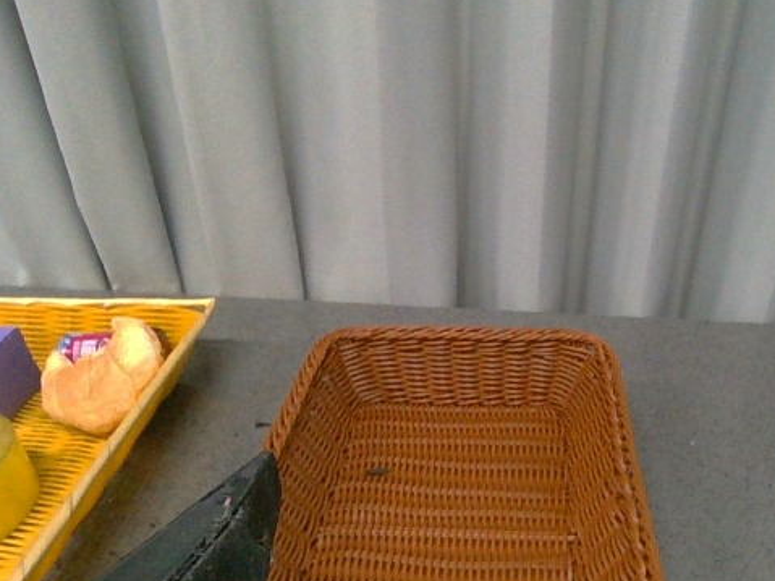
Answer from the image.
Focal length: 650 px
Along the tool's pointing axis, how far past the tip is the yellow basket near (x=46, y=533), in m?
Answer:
The yellow basket near (x=46, y=533) is 0.186 metres ahead.
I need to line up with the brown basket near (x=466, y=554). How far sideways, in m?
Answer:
Roughly 0.017 metres left for the brown basket near (x=466, y=554).
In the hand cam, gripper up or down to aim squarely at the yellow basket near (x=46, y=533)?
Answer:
The answer is down.
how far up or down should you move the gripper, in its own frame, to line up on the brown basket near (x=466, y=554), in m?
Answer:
The up/down offset of the brown basket near (x=466, y=554) from the tool axis, in the gripper frame, is 0.264 metres down.
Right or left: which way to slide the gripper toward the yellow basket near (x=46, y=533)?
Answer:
Easy: left.
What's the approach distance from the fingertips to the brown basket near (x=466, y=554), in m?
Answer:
That'd be 0.206 metres.
